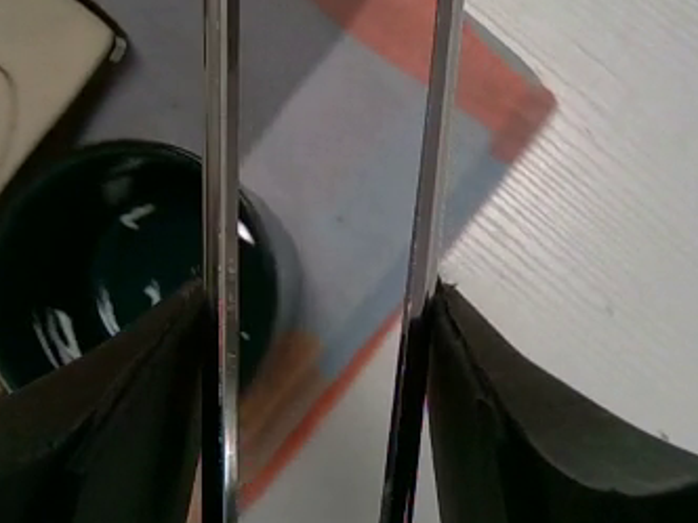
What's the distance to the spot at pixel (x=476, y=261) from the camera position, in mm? 315 millimetres
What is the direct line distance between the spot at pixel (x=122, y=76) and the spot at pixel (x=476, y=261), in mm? 153 millimetres
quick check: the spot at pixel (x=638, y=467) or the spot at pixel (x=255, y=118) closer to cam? the spot at pixel (x=638, y=467)
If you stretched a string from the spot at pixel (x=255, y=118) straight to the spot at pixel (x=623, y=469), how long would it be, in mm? 260 millimetres
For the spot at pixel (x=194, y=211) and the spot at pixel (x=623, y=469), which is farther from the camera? the spot at pixel (x=194, y=211)
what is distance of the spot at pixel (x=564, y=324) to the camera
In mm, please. 314 millimetres
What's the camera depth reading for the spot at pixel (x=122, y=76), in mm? 314 millimetres
